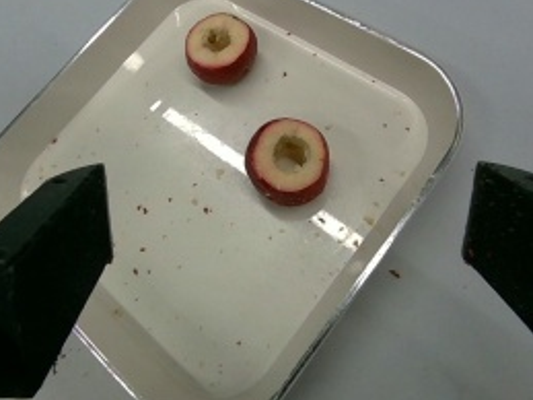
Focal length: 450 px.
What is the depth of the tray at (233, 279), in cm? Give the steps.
True size ≈ 15.1 cm
Edges: (86, 342), (324, 8)
Apparent size = √((324 - 86)² + (342 - 8)²) = 410 px
Distance = focal length · true size / apparent size = 450 · 15.1 / 410 = 16.6 cm
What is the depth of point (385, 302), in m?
0.15
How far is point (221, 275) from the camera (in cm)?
16.2
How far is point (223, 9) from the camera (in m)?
0.21
